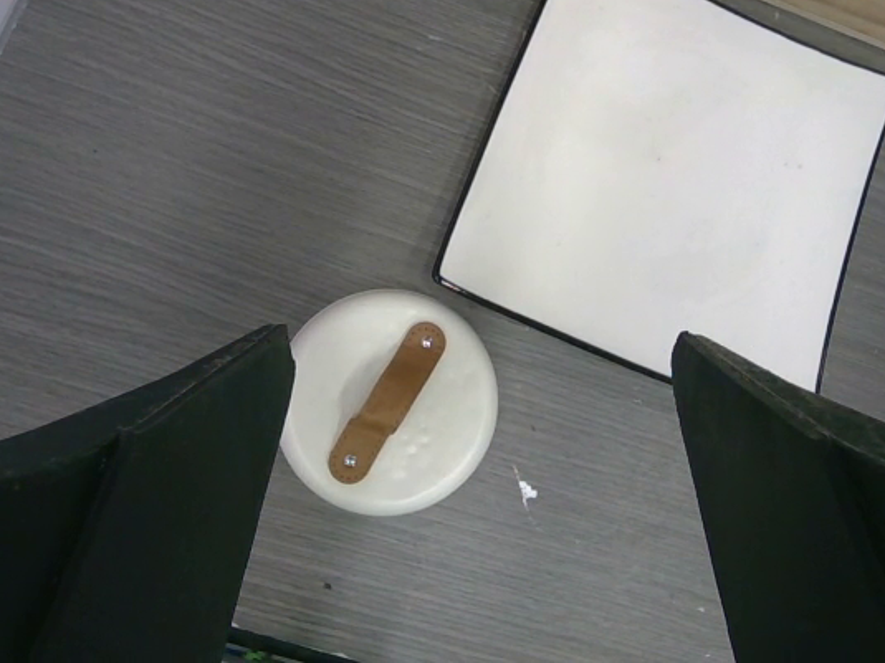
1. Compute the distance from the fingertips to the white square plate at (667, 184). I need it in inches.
roughly 9.3 inches
